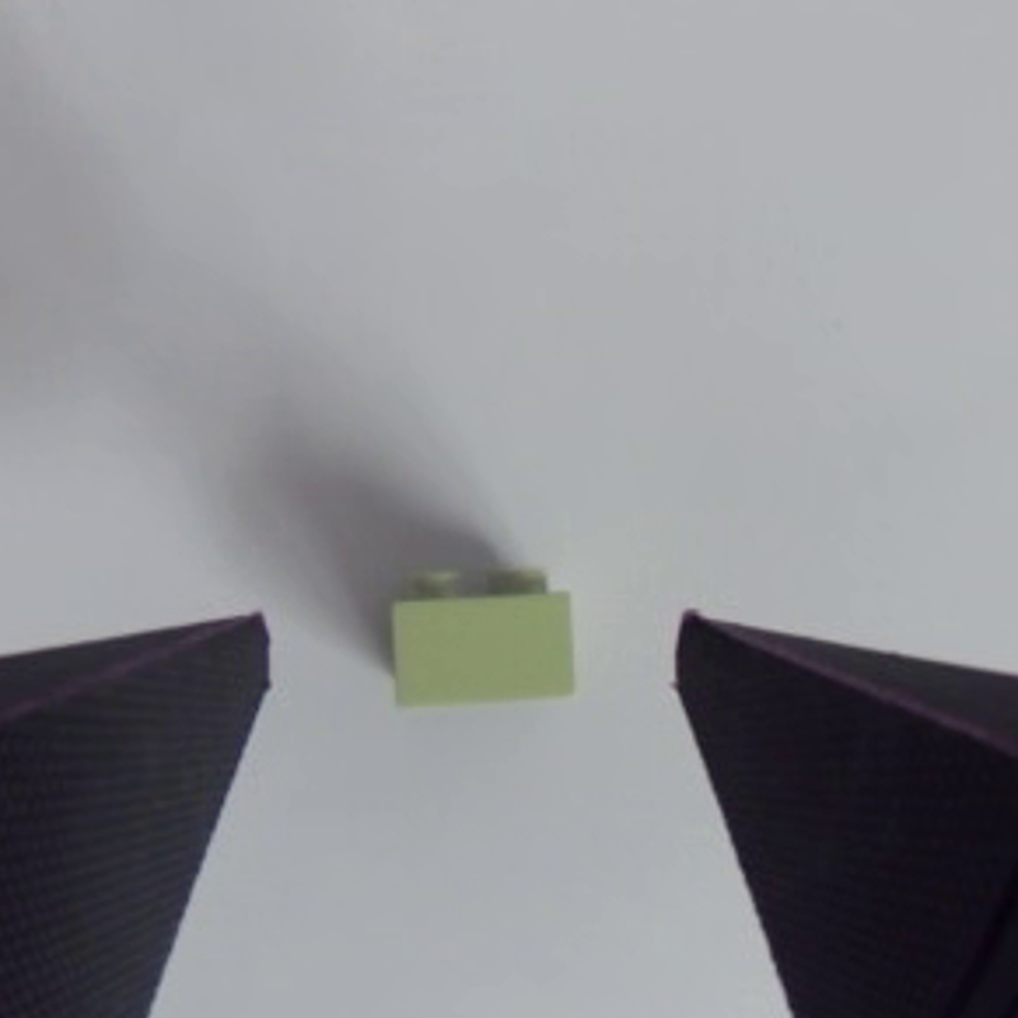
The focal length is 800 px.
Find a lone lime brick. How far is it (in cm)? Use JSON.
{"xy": [484, 641], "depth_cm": 13.3}
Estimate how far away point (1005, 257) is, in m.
0.190
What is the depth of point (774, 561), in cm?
17.0
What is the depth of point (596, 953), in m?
0.152
